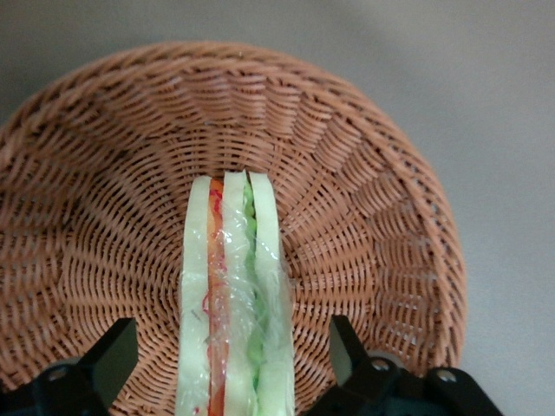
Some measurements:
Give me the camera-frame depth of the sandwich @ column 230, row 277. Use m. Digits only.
0.155
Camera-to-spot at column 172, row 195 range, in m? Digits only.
0.222
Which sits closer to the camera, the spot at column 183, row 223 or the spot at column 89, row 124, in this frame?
spot at column 89, row 124
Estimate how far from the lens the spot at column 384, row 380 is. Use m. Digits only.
0.101
